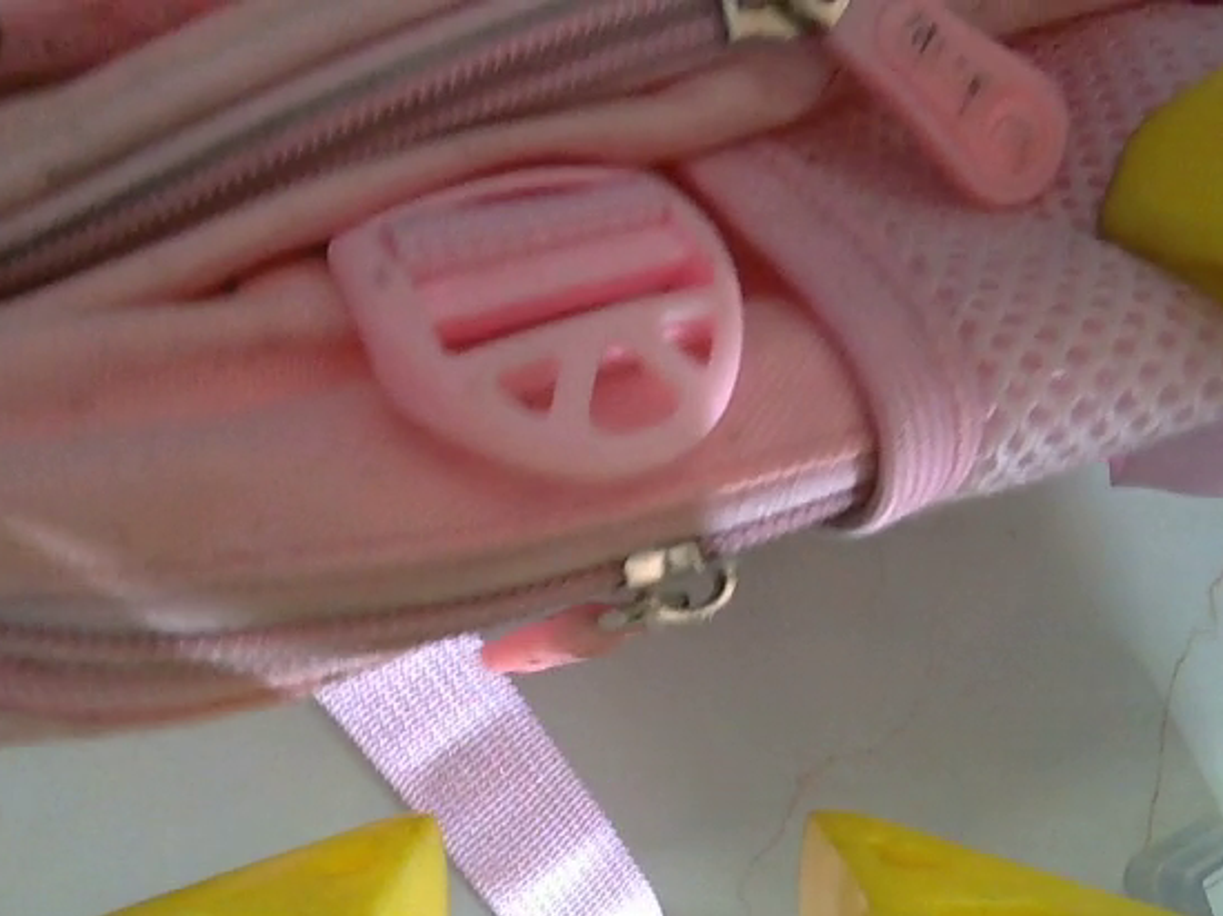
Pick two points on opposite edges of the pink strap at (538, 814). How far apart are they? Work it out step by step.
Real size ≈ 3.0 cm
Opposite edges: (463, 875), (579, 782)
Size in the image = sqrt((579 - 463)^2 + (875 - 782)^2) = 149 px
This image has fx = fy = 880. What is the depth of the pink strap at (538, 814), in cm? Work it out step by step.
Distance = focal length * real size / size in the image = 880 * 3.0 / 149 = 17.7 cm
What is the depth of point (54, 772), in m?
0.158
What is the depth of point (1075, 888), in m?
0.072
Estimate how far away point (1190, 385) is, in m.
0.086
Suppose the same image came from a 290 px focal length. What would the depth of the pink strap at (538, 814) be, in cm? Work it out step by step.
Distance = focal length * real size / size in the image = 290 * 3.0 / 149 = 5.8 cm
